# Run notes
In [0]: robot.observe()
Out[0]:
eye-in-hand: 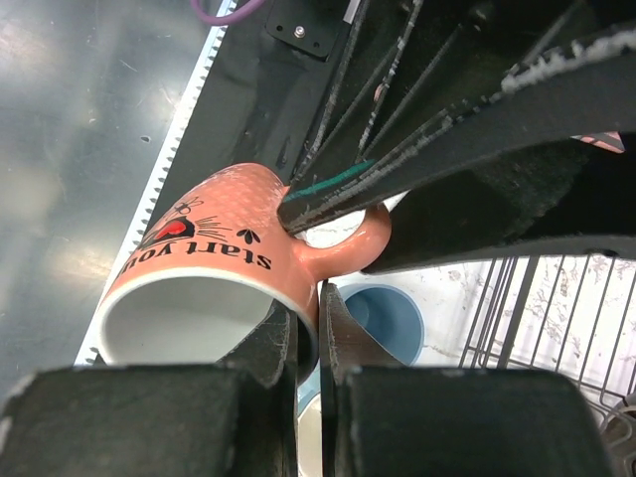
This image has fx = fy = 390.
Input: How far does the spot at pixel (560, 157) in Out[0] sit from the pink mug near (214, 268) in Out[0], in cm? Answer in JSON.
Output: {"answer_cm": 10.1}
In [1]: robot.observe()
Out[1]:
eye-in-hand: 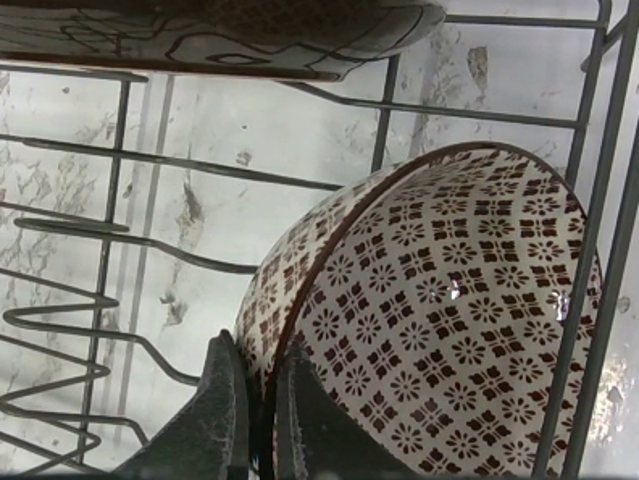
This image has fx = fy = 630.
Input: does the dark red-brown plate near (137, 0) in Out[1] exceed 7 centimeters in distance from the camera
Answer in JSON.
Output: {"answer": true}
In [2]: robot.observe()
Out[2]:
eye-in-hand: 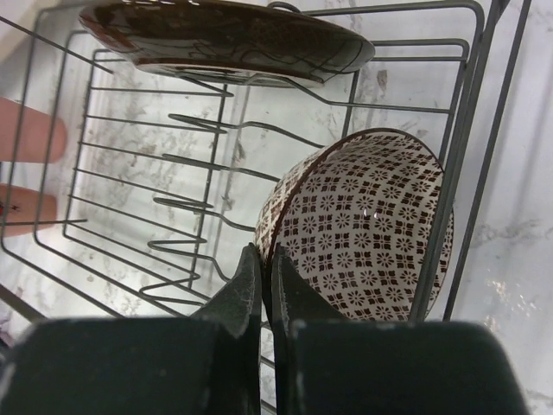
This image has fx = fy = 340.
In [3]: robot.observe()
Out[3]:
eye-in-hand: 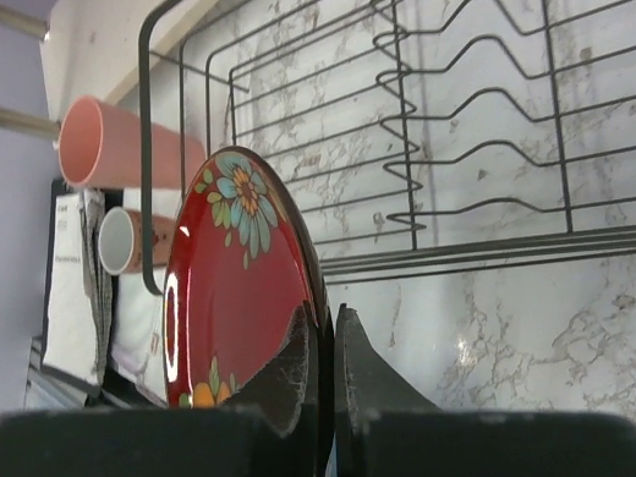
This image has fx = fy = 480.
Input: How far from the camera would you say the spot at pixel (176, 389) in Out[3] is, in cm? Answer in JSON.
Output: {"answer_cm": 24.6}
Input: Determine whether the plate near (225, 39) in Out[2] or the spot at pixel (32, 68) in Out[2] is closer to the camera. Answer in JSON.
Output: {"answer": "plate near (225, 39) in Out[2]"}
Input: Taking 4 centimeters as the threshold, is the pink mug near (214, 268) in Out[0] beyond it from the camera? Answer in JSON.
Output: {"answer": true}
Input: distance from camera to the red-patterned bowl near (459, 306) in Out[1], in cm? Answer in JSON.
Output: {"answer_cm": 19.9}
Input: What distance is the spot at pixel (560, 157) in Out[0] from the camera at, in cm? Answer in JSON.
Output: {"answer_cm": 10.9}
